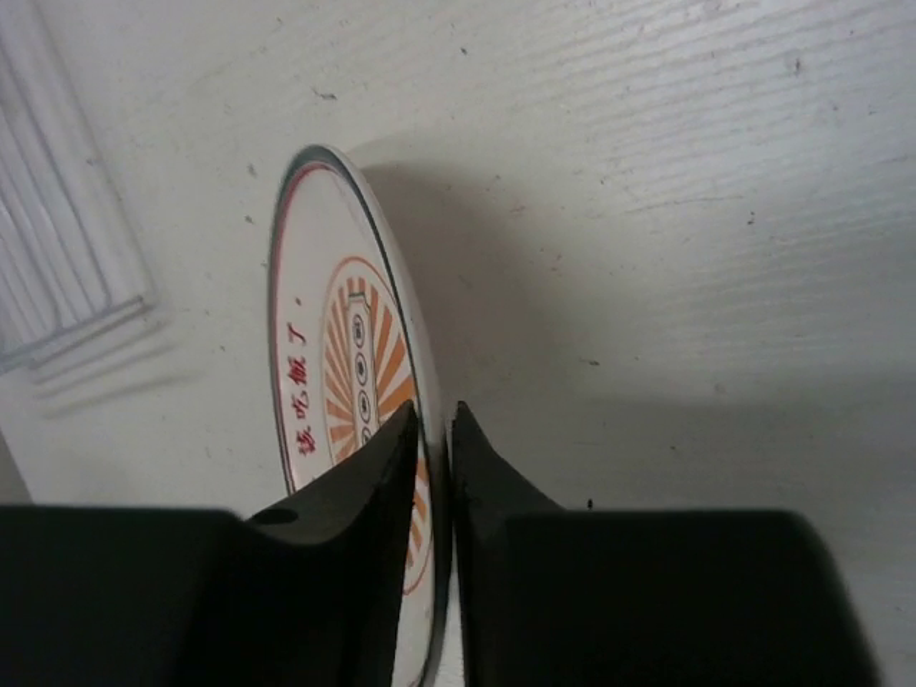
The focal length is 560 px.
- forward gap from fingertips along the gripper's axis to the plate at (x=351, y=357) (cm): 5.1
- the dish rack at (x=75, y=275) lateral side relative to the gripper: left
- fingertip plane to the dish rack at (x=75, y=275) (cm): 19.3
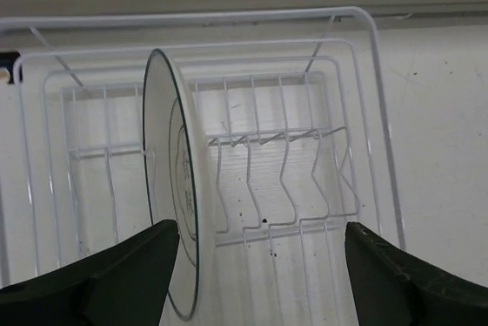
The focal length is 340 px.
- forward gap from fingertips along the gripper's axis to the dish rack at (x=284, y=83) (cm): 26.8
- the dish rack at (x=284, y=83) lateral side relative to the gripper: right
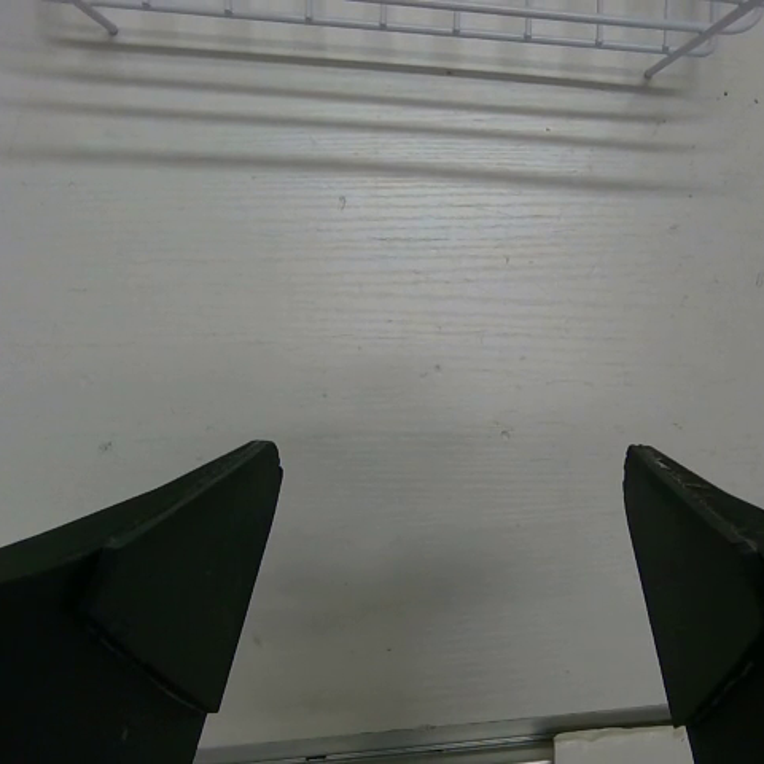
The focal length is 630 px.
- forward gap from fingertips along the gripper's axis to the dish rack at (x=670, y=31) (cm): 22.8
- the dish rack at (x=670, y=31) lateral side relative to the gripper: right
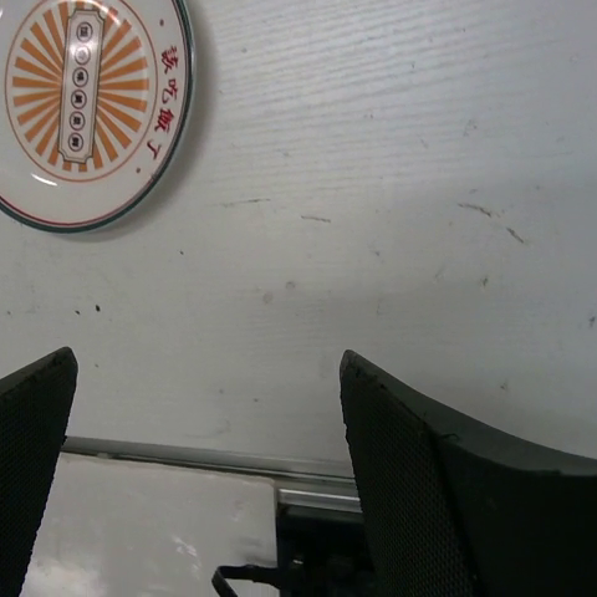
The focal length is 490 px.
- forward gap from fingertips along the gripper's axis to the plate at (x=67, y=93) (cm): 20.9
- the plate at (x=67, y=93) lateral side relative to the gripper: left
